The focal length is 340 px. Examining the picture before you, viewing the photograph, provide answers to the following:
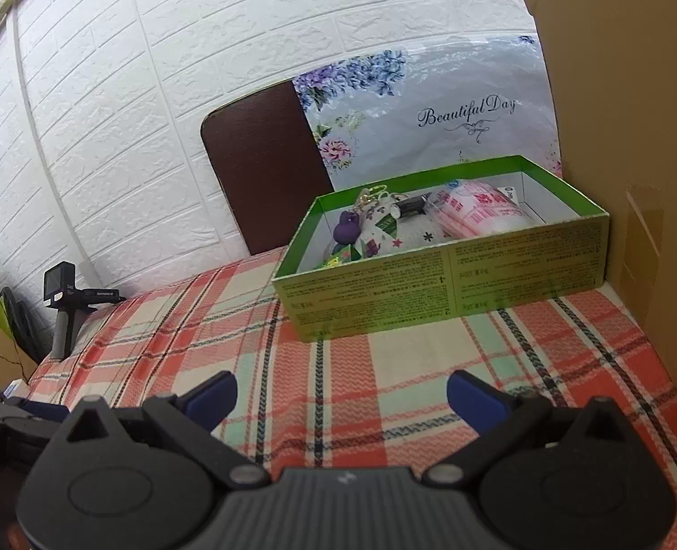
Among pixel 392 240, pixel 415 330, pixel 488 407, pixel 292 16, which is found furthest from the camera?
pixel 292 16

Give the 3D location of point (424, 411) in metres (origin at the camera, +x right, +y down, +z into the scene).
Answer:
(0.053, 0.083, 0.187)

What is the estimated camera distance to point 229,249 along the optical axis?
562 millimetres

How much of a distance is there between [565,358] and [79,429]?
0.247 metres

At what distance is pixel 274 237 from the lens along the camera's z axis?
53.5cm

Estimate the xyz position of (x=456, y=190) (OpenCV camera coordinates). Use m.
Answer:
(0.105, -0.076, 0.279)

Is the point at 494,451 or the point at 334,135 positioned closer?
the point at 494,451

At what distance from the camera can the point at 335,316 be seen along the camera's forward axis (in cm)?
26.5

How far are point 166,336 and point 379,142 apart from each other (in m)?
0.396

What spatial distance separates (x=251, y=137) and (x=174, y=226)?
214mm

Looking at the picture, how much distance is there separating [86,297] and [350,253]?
0.528 m

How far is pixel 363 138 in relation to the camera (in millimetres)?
459

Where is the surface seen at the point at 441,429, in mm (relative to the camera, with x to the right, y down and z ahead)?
(59, 88, 172)

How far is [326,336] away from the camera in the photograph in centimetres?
27.8

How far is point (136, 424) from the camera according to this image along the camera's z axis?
72 mm

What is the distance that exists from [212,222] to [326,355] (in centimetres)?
38.0

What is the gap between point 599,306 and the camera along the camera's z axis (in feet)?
0.657

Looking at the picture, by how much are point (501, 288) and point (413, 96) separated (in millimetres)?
336

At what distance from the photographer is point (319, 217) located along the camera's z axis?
409 millimetres

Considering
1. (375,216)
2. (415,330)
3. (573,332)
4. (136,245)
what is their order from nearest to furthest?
(573,332) < (415,330) < (375,216) < (136,245)

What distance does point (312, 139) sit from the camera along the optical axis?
0.461m

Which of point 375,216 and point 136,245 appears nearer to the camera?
point 375,216

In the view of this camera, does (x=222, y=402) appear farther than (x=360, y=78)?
No
